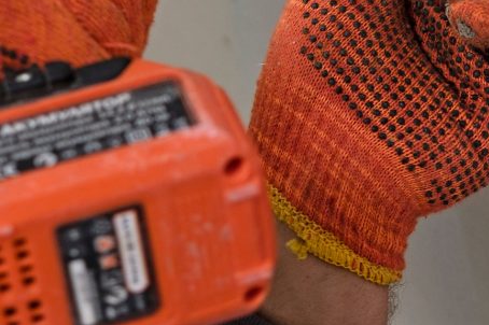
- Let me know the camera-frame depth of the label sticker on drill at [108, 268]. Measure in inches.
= 15.5
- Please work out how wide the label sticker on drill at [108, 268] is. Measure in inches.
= 1.1
